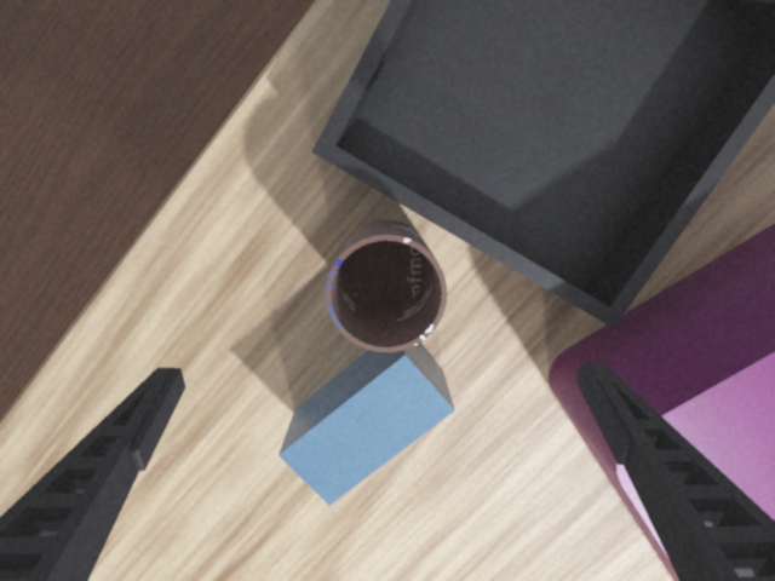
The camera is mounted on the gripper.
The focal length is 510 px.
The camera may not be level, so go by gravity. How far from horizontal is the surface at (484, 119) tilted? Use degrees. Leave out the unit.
0

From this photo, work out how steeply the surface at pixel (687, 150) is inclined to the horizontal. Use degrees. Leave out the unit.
90

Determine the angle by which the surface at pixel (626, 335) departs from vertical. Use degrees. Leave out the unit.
0

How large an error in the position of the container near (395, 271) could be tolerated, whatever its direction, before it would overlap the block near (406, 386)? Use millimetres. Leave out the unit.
8

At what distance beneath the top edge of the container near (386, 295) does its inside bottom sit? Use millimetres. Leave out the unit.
56

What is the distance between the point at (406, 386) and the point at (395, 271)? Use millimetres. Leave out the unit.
57

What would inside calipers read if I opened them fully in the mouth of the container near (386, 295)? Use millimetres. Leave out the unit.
40

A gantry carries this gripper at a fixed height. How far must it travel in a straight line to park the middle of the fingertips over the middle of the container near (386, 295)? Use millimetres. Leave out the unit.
9

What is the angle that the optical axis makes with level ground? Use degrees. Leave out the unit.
76

